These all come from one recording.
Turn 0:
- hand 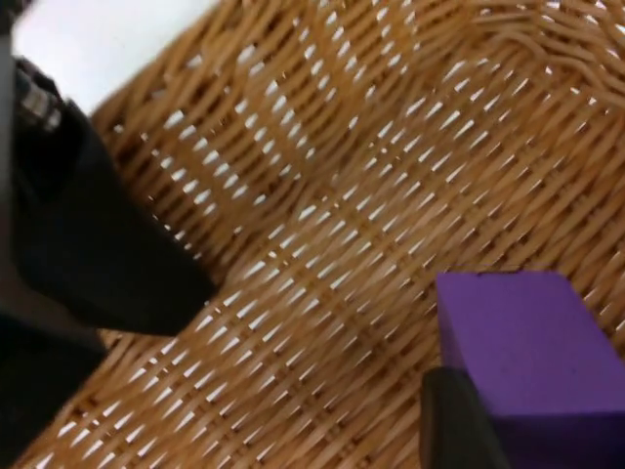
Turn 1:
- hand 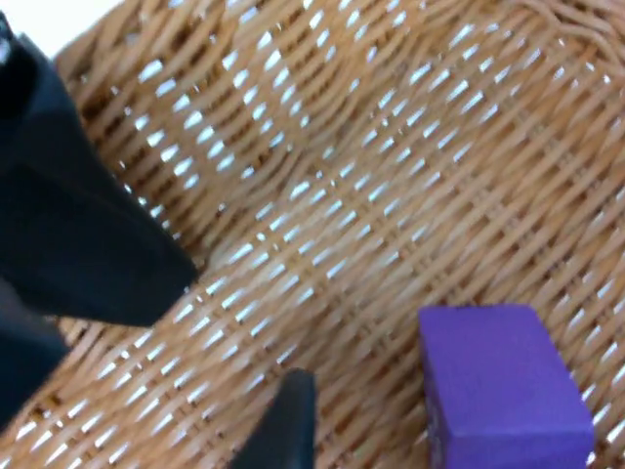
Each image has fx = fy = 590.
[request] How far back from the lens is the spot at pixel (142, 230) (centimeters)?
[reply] about 14.7cm
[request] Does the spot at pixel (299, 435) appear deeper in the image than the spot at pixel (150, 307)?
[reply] no
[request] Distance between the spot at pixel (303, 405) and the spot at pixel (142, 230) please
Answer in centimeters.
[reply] about 7.0cm
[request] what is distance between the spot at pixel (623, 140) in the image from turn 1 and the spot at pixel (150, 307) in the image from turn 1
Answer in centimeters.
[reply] about 14.3cm
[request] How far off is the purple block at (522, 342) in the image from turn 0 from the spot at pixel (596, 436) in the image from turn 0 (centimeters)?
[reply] about 2.1cm
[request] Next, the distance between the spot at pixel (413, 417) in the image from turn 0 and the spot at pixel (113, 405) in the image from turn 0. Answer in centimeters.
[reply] about 10.6cm
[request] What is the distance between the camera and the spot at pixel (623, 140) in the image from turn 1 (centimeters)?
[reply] about 17.7cm
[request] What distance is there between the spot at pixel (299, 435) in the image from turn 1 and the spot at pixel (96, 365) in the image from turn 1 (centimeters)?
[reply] about 10.5cm
